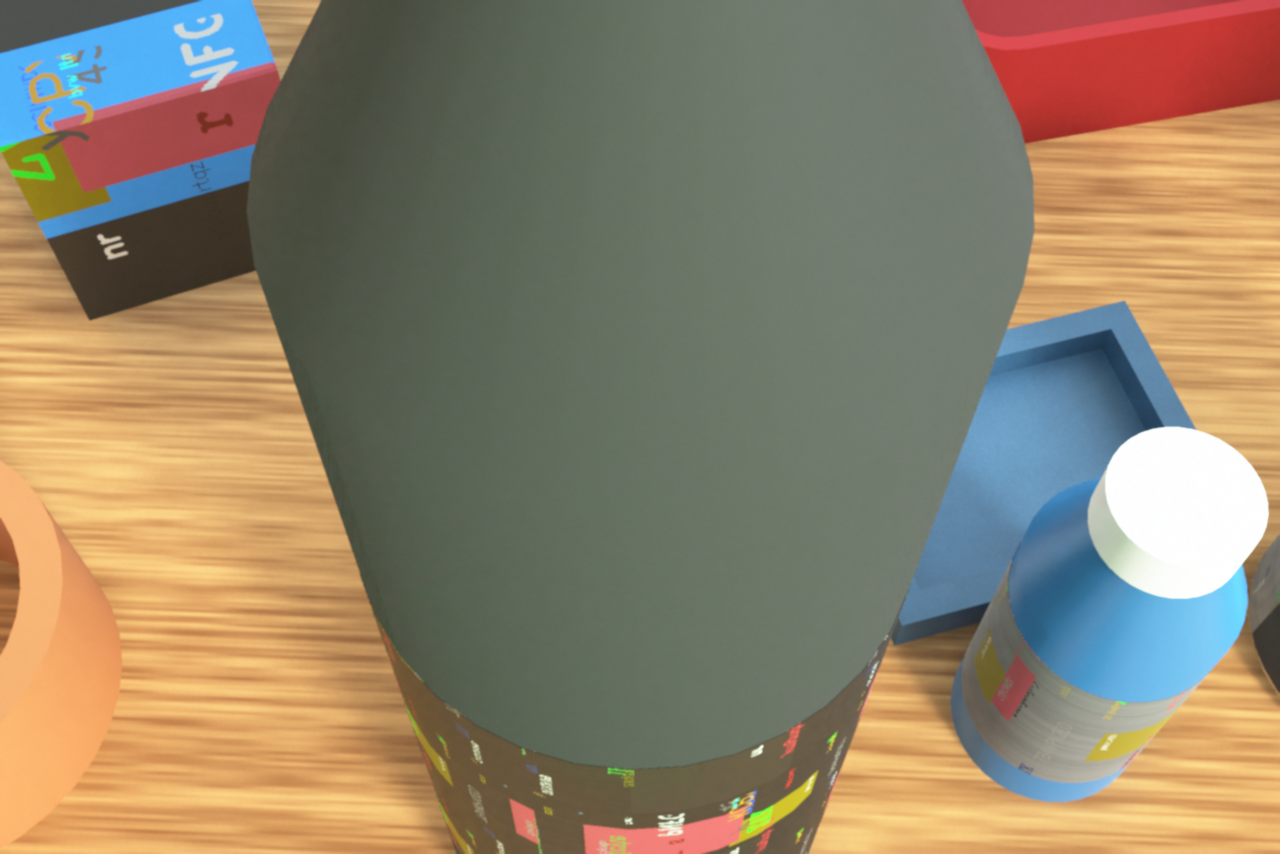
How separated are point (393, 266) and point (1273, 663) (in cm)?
30.6

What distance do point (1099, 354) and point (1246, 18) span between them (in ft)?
0.370

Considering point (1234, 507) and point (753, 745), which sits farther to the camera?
point (1234, 507)

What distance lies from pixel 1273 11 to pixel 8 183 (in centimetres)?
38.5

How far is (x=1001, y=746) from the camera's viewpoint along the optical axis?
0.358 metres

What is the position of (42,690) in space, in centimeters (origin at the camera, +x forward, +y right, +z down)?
(34.1, -13.3, 5.9)

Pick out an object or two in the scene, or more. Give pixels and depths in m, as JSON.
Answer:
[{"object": "bottle", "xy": [1110, 615], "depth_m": 0.298}]

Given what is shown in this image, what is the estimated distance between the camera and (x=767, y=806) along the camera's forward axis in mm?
249

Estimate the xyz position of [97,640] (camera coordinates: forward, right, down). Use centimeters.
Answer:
(36.9, -13.1, 5.2)

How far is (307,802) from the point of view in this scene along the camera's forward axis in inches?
14.57

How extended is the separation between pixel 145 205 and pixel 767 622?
0.948 feet

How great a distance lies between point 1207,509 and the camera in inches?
11.21

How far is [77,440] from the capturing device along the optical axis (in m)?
0.422

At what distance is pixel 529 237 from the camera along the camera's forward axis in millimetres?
136

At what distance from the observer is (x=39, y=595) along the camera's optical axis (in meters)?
0.345

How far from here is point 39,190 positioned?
1.291ft

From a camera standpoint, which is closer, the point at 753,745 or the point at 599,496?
the point at 599,496

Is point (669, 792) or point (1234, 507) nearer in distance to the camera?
point (669, 792)
